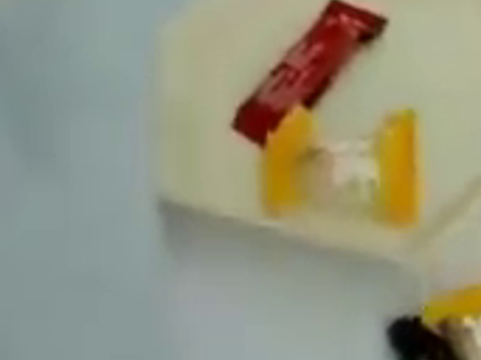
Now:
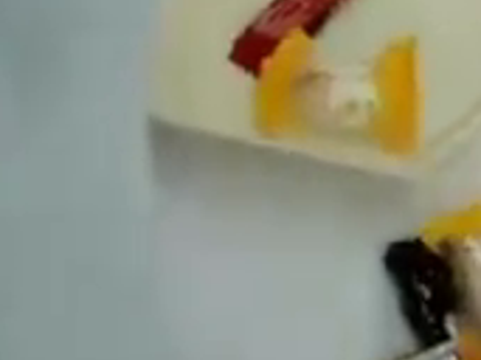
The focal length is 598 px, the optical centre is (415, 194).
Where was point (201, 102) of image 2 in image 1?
[207, 179]
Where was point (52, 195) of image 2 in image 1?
[66, 263]
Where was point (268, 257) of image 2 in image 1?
[278, 331]
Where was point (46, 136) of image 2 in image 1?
[56, 201]
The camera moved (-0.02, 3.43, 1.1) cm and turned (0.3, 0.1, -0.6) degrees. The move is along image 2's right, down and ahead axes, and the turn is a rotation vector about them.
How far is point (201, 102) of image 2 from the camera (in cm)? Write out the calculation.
In image 1: (207, 179)
Lens distortion: too large to triangulate
Depth ≈ 27.1 cm
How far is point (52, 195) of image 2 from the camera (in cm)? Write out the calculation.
In image 1: (66, 263)
Lens distortion: too large to triangulate
Depth ≈ 25.4 cm
